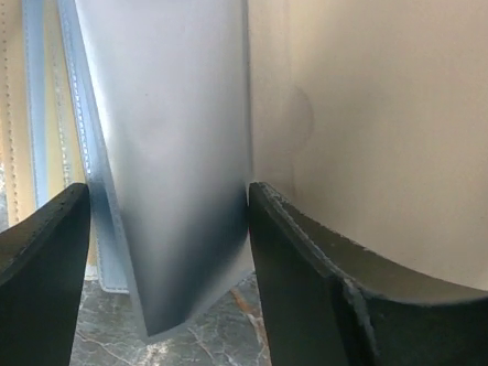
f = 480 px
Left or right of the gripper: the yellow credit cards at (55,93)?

Left.

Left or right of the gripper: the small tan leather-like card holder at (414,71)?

Right.

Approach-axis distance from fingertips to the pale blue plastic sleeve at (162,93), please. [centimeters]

1.2 centimeters forward.

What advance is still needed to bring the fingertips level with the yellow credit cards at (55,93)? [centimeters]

3.0 centimeters in the pointing direction.

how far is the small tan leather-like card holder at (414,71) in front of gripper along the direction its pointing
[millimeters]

27 millimeters along the approach axis.

